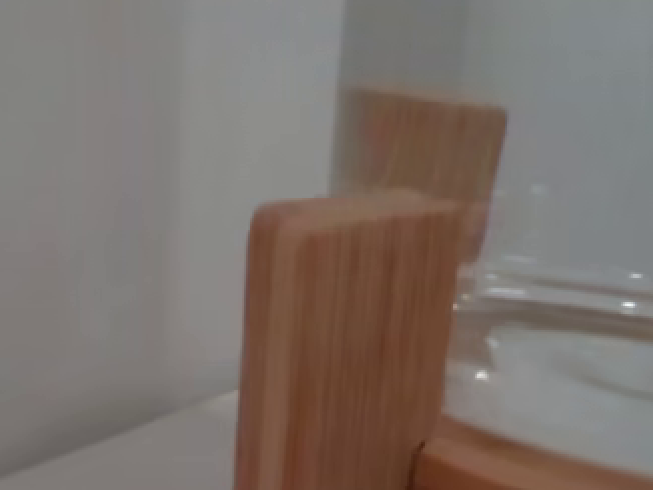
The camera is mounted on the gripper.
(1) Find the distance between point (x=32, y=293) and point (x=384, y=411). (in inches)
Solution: That's roughly 8.5 inches.
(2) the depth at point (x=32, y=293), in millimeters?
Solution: Roughly 380 millimeters from the viewpoint.
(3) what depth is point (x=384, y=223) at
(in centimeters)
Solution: Estimated at 17.8 centimeters.
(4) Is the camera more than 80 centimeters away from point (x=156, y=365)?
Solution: no
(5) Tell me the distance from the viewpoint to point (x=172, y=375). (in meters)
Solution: Point (x=172, y=375) sits about 0.440 meters away.
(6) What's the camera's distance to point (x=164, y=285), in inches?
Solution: Estimated at 16.7 inches.
